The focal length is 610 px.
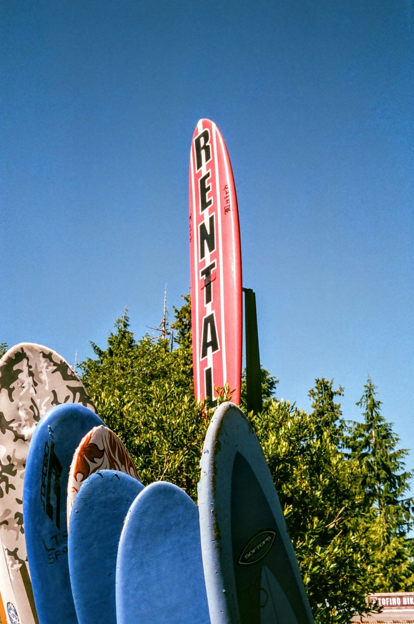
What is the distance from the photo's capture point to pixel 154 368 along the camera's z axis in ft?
69.8

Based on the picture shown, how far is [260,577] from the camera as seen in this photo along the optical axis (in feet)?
9.40

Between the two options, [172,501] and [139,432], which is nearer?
[172,501]

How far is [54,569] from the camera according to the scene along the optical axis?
3.77m

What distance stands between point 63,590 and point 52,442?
0.90m

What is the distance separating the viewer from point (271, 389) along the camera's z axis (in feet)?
84.5

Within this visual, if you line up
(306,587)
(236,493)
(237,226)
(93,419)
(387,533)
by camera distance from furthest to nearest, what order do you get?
(387,533), (237,226), (306,587), (93,419), (236,493)

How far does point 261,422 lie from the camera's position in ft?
26.8

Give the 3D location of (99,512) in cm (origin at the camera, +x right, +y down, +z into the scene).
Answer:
(-61, 115, 349)

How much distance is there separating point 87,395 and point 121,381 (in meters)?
15.3

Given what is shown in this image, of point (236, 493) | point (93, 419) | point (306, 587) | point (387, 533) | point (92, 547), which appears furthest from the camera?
point (387, 533)

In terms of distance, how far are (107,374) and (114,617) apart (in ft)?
65.0

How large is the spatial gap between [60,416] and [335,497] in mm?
5387

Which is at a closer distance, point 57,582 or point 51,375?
point 57,582

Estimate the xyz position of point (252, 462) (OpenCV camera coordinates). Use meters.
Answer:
(0.23, 0.76, 3.10)

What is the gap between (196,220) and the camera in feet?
29.2

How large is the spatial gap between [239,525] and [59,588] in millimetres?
1596

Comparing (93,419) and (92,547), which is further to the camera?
(93,419)

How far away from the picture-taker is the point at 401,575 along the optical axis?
23742 mm

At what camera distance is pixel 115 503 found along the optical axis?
359 cm

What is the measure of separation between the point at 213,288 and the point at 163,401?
1.91 m

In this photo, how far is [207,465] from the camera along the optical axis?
2.68 metres

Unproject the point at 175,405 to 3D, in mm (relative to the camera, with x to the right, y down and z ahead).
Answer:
(-413, 1238, 8117)
